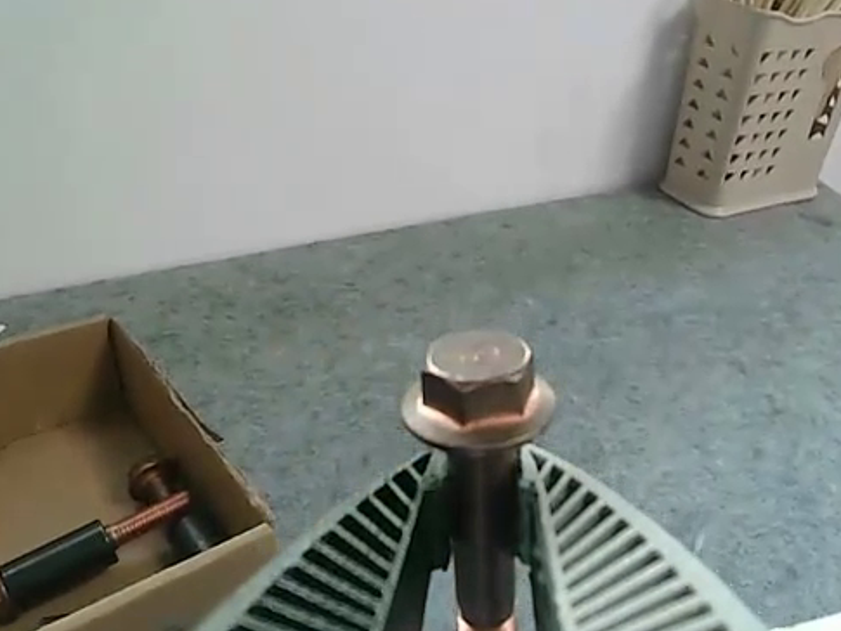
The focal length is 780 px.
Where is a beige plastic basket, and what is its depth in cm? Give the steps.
Pixel: (772, 77)
Edge pixels: (749, 210), (786, 16)
Size in the image = sqrt((786 - 749)^2 + (210 - 16)^2) = 197 px
Actual size: about 16.1 cm
Depth = focal length * actual size / size in the image = 780 * 16.1 / 197 = 63.7 cm
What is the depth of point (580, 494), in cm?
11.1
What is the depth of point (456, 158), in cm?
56.0
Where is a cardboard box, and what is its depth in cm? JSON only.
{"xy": [59, 409], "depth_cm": 33.8}
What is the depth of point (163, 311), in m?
0.435
